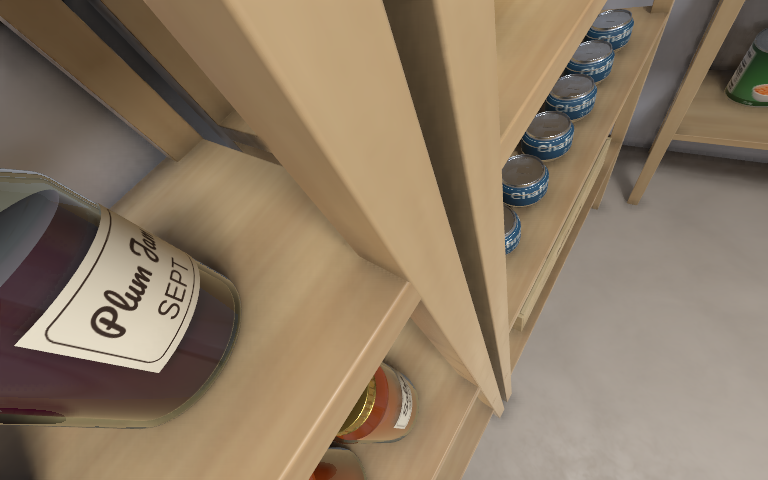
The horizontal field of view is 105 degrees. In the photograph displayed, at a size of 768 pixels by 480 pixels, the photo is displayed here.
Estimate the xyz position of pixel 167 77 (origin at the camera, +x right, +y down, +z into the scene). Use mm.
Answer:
(-202, -152, 275)

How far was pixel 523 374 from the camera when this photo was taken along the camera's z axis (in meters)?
0.995

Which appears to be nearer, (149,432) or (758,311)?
(149,432)

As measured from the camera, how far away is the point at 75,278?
0.090 meters

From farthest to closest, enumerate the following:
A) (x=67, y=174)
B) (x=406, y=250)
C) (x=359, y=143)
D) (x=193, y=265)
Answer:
(x=67, y=174) > (x=193, y=265) > (x=406, y=250) > (x=359, y=143)

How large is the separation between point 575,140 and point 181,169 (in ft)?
2.064

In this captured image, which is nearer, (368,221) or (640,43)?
(368,221)

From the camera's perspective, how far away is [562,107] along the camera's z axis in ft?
1.809

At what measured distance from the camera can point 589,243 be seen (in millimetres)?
1149

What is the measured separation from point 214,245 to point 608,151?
114.9 cm

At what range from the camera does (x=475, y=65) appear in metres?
0.109

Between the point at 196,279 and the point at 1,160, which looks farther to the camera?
the point at 1,160

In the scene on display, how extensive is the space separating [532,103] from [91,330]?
22.5 centimetres

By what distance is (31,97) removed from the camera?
231mm

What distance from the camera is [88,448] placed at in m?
0.143

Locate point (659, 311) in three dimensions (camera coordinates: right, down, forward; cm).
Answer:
(89.7, 23.3, 95.8)

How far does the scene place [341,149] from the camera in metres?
0.074

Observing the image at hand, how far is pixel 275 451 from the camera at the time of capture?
112 millimetres

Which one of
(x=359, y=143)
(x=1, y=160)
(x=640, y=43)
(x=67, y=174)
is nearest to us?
(x=359, y=143)

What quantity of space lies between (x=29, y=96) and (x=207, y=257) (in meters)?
0.209

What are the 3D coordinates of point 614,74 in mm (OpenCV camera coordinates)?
(476, -342, 608)

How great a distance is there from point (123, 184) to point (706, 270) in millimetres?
1498

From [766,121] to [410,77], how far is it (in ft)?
4.253
